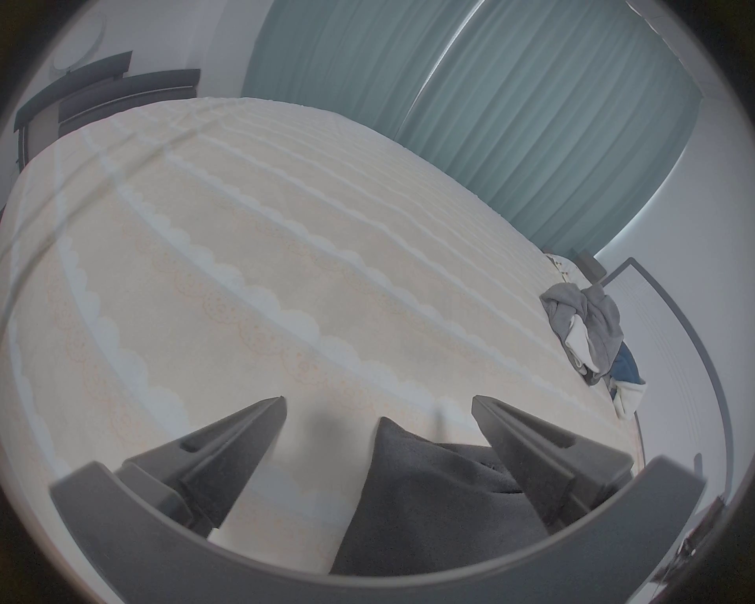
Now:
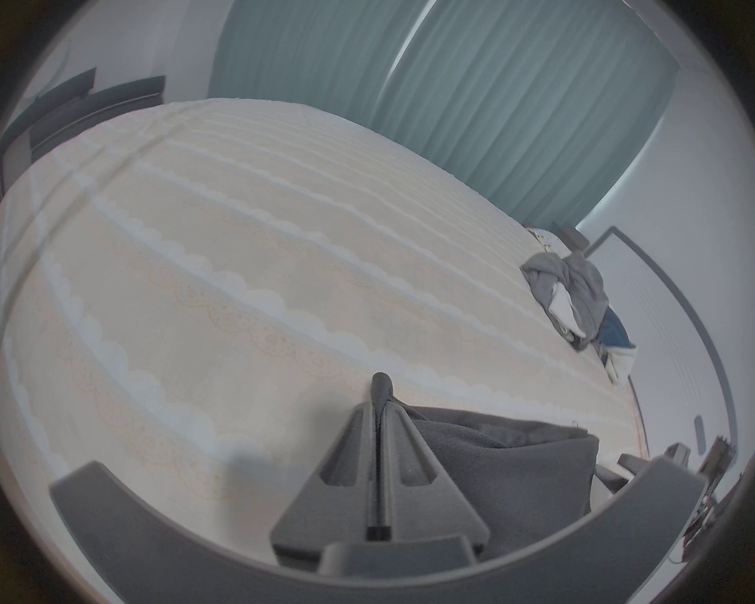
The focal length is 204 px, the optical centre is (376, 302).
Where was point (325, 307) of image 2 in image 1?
[358, 334]
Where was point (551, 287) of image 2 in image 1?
[569, 319]
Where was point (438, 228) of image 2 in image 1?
[465, 253]
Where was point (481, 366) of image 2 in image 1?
[501, 400]
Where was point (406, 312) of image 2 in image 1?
[435, 343]
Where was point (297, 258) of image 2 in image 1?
[331, 278]
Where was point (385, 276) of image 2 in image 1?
[415, 303]
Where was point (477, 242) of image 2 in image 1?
[501, 269]
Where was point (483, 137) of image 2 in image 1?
[508, 159]
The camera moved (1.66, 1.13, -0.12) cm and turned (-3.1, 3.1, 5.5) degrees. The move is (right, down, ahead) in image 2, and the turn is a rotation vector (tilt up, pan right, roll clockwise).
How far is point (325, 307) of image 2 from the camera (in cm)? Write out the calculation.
Same point in image 1: (358, 334)
Lens distortion: small
Without the rotation = (358, 334) rotated by (3.1, -3.1, -5.5) degrees = (350, 325)
Disparity in x = 350 - 325 = 25 px
Pixels from centre = 350 - 376 = -26 px
Depth = (focal length * move right - pixels from centre * move ahead) / disparity = (204 * 1.66 - (-26) * (-0.12)) / 25 = (338.64 - 3.12) / 25 = 335.52 / 25 = 13.4 cm
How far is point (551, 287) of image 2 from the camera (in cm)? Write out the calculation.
Same point in image 1: (569, 319)
Lens distortion: too large to triangulate
Depth by eye ~ 33.1 cm
